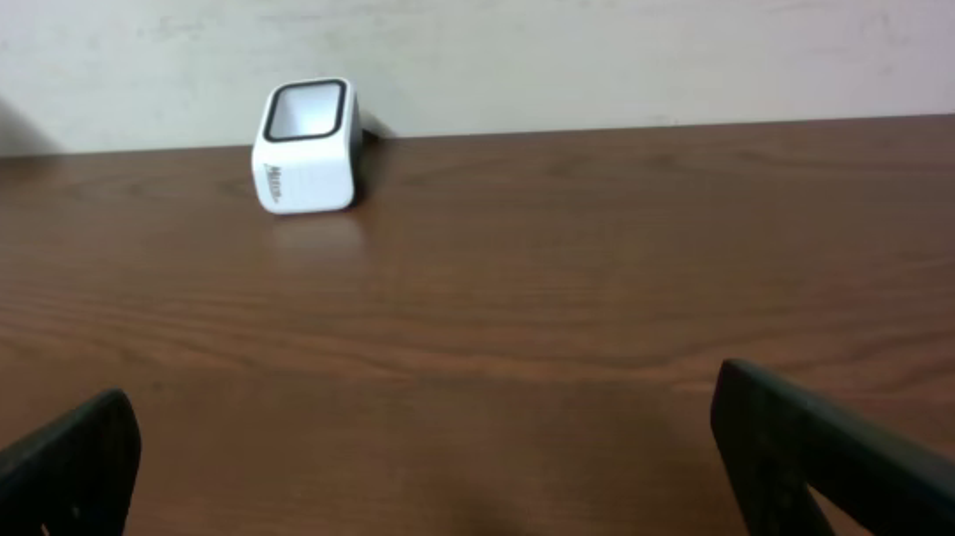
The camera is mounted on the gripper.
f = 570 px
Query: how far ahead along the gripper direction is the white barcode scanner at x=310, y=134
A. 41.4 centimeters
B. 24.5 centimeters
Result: A. 41.4 centimeters
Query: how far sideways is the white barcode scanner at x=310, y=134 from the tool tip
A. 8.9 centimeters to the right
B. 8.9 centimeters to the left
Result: B. 8.9 centimeters to the left
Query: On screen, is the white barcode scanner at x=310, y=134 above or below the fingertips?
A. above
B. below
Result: A. above
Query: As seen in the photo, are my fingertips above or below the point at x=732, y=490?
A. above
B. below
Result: A. above
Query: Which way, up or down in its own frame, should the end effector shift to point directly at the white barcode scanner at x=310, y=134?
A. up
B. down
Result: B. down
